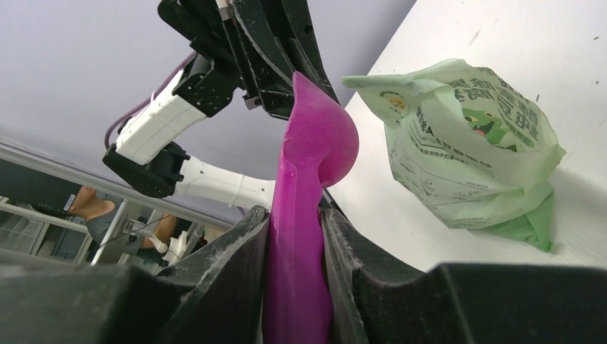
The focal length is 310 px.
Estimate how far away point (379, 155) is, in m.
0.658
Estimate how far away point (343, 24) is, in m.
0.801
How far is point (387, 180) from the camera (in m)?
0.609
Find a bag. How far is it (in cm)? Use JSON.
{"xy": [465, 158], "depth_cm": 29.3}
